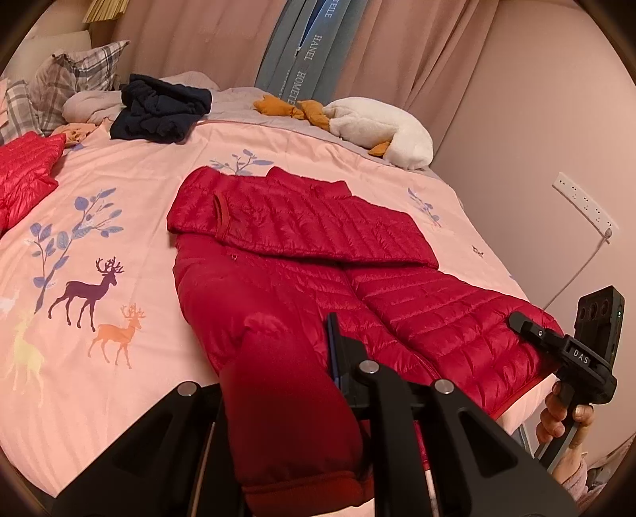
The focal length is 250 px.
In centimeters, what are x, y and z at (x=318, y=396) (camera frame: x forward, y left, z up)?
(6.1, -0.1, -3.9)

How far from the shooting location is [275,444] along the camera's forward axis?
47 millimetres

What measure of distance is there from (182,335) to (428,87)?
5.640 ft

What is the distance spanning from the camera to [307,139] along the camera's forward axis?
0.69 meters

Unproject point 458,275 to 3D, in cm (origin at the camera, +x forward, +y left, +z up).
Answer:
(49.9, -33.4, -3.8)

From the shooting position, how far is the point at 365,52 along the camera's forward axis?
1.01m

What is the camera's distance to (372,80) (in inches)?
44.97

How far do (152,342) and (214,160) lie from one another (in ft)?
1.57

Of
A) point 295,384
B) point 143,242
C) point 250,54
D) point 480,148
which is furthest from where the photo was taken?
point 480,148

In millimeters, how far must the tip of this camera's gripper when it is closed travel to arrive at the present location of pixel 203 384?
142

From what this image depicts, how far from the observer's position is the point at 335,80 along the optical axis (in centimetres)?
113.2

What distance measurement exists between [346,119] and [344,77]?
60.9 cm

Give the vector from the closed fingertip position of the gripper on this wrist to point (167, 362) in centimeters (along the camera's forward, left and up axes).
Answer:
(5.5, 14.0, -6.4)

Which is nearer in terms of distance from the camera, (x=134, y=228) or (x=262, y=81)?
(x=134, y=228)

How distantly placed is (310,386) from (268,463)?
1.06 inches

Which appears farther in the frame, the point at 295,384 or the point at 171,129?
the point at 171,129

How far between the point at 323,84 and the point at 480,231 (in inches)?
47.96

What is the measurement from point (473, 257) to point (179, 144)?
0.89m

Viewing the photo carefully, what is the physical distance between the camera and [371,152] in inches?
32.94

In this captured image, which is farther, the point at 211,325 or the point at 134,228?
the point at 134,228

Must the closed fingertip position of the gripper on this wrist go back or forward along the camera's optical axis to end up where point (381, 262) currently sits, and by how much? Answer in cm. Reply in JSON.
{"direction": "forward", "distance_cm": 9.6}

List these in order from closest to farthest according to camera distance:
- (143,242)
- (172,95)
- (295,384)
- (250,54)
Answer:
(295,384) < (143,242) < (172,95) < (250,54)

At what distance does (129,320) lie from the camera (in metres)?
0.20

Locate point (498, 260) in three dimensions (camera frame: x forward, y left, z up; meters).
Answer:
(0.663, -0.625, -0.007)

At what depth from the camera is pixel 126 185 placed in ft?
1.17

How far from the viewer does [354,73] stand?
1.10 meters

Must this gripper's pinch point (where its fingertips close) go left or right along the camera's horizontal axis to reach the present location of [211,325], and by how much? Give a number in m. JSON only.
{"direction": "left", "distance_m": 0.044}
